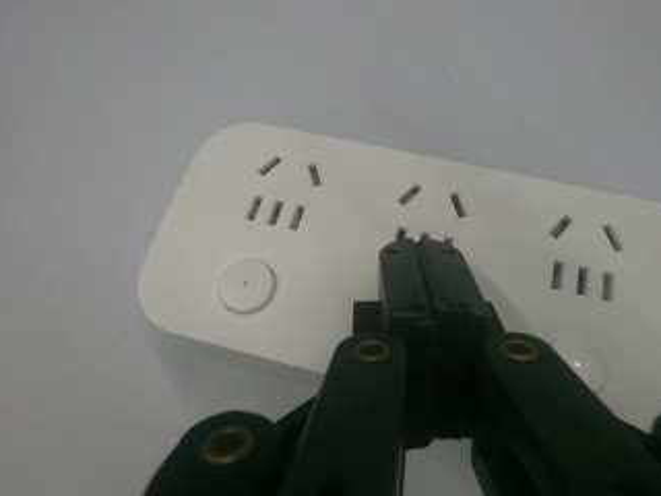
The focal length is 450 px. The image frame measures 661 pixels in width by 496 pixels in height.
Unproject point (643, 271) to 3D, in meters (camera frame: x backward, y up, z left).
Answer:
(-0.109, -0.006, -0.081)

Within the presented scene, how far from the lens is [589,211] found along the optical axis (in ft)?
0.385

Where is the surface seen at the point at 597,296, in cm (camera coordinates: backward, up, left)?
(-10.8, -1.2, -6.8)

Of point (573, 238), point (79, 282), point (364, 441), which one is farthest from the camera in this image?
point (79, 282)

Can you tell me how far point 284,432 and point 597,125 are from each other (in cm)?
16.7

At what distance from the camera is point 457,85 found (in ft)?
0.587

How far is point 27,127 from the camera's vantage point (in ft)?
0.634

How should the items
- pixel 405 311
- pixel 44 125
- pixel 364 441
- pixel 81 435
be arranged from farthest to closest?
pixel 44 125 → pixel 81 435 → pixel 405 311 → pixel 364 441

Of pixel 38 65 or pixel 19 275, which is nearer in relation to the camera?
pixel 19 275

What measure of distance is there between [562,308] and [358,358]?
0.066 m

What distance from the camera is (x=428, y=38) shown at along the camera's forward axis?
7.49 inches

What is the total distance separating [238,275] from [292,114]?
86 millimetres

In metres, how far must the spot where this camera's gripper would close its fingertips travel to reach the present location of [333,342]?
0.024

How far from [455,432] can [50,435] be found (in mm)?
127

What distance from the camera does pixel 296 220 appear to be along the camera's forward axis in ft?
0.421

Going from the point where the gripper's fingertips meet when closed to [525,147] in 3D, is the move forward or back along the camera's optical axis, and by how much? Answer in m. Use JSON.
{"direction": "forward", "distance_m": 0.053}

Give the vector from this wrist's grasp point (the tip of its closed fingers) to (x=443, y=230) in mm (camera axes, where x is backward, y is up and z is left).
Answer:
(-9, 11, -13)

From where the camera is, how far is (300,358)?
111 mm

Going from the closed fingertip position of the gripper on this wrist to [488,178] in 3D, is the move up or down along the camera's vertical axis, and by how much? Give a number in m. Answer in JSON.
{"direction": "up", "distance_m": 0.026}

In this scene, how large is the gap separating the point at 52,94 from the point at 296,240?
0.479ft

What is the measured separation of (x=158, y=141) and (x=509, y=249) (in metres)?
0.140

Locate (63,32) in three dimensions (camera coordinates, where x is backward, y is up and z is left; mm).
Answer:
(-214, 99, 121)

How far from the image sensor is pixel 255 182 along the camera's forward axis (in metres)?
0.133

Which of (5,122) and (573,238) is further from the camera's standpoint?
(5,122)

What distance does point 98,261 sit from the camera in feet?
0.540

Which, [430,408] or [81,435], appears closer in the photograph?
[430,408]

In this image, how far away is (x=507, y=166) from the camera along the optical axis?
162mm
